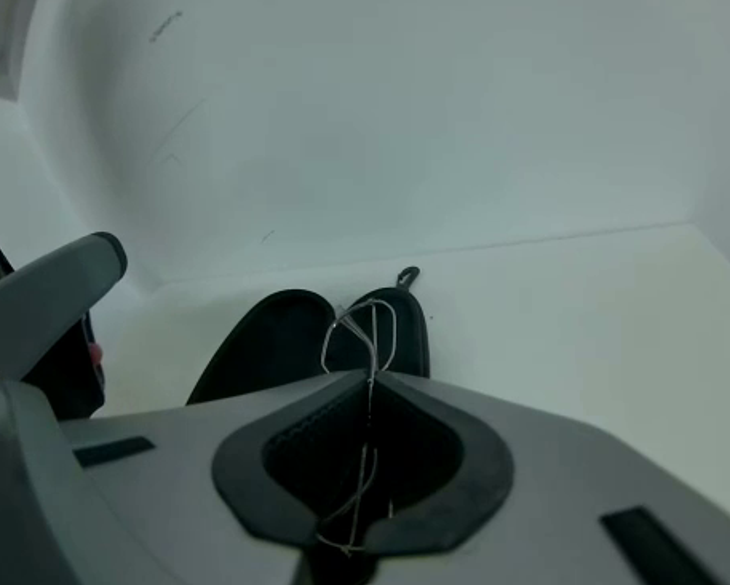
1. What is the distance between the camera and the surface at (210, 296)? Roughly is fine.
About 32cm.
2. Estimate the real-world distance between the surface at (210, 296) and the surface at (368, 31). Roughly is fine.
Around 35cm.
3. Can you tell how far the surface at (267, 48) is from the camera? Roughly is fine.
Approximately 11cm.
